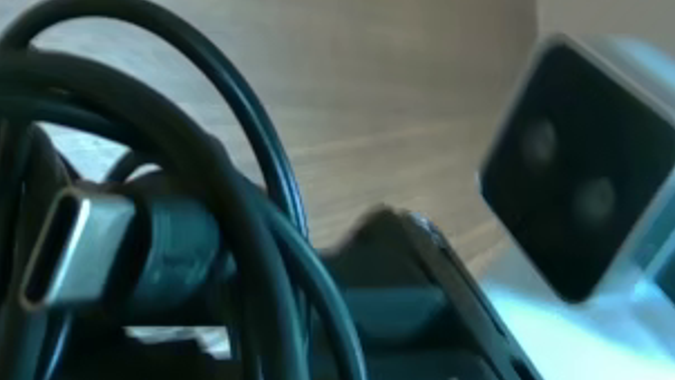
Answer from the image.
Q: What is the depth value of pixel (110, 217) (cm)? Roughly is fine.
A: 9 cm.
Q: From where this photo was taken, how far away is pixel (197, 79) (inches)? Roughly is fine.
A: 15 in.
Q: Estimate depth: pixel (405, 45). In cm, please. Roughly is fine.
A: 60 cm.
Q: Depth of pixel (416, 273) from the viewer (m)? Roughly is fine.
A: 0.16 m.
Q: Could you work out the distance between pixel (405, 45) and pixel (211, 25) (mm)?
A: 237 mm.
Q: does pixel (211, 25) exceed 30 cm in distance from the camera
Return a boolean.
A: True
